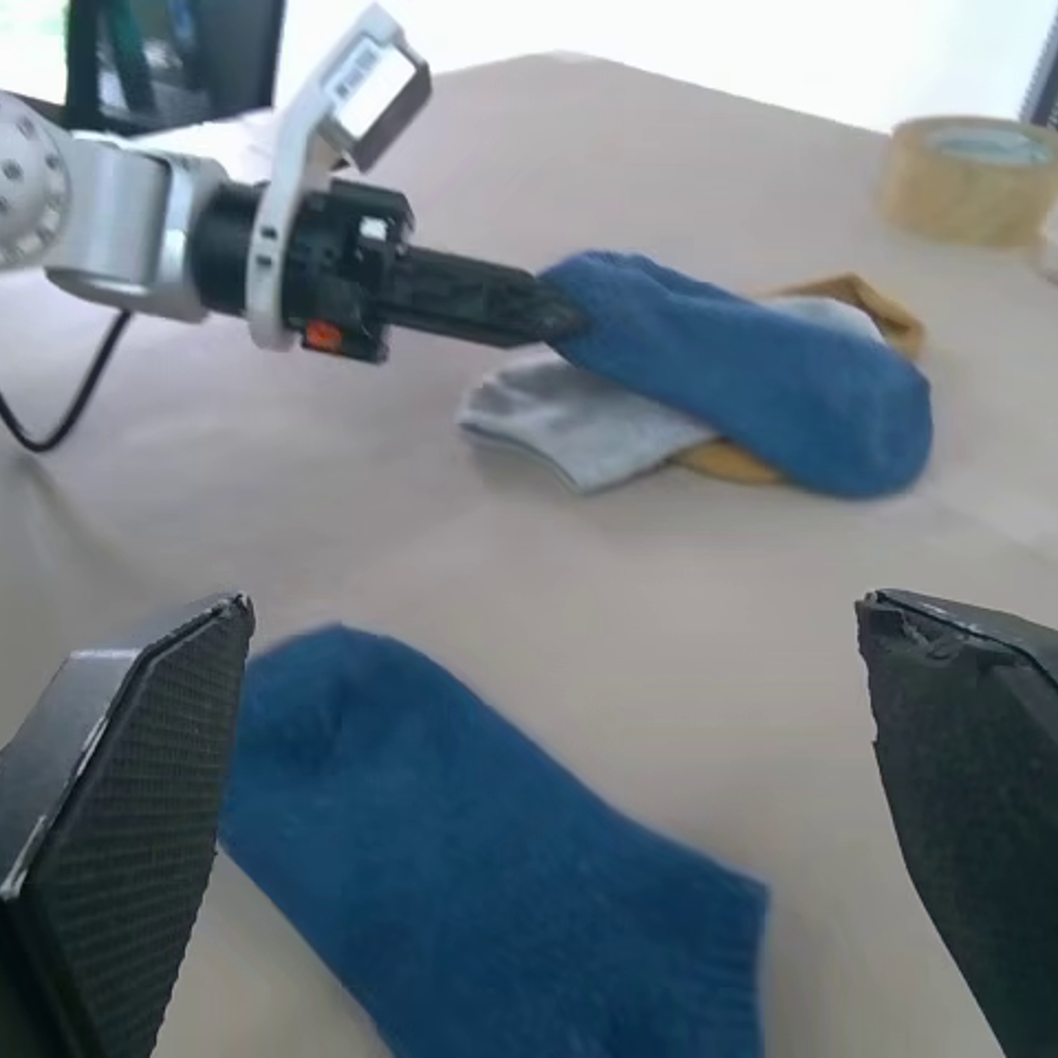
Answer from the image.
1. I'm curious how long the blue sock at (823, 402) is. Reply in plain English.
14.7 centimeters or so.
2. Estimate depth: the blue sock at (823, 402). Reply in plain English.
I'd say 34.6 centimeters.
